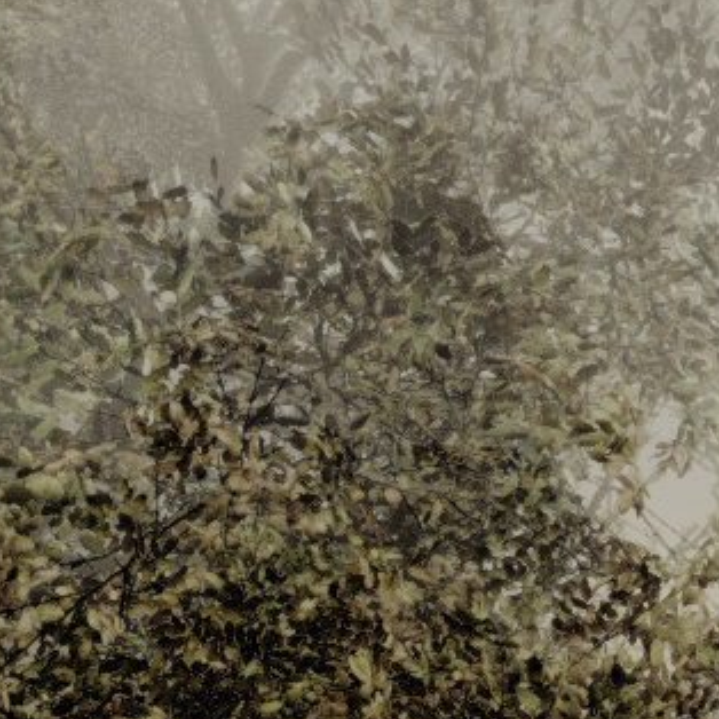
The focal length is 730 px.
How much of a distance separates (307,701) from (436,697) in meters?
0.46

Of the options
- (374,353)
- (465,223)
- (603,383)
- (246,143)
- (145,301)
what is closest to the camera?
(465,223)

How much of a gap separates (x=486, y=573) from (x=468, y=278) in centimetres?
225

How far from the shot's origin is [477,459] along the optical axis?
4.27 metres

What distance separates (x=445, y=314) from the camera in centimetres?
474

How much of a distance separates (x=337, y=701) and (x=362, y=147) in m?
3.50

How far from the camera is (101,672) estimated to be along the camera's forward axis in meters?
2.44

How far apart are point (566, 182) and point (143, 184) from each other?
3146 mm

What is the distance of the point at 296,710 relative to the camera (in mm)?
2630

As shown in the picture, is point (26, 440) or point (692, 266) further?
point (26, 440)

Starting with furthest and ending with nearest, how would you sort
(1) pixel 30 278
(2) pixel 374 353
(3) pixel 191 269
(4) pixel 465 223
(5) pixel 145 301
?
(5) pixel 145 301 > (2) pixel 374 353 > (4) pixel 465 223 > (1) pixel 30 278 > (3) pixel 191 269

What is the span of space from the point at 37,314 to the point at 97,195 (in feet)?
5.23

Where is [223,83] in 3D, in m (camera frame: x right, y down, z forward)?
(-1.63, -3.45, 9.67)

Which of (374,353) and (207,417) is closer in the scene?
(207,417)

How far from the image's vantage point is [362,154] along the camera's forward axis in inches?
194

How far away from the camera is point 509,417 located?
16.5ft

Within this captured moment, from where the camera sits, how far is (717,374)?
5.44 metres

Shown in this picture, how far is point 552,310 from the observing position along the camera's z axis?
16.4 ft

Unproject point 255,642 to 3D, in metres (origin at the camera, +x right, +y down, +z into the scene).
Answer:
(-0.33, 0.93, 2.43)

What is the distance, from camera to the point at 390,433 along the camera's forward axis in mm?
4513

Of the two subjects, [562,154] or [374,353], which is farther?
[562,154]

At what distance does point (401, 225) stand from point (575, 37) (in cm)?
293

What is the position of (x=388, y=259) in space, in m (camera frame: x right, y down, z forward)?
(0.19, -0.56, 4.24)
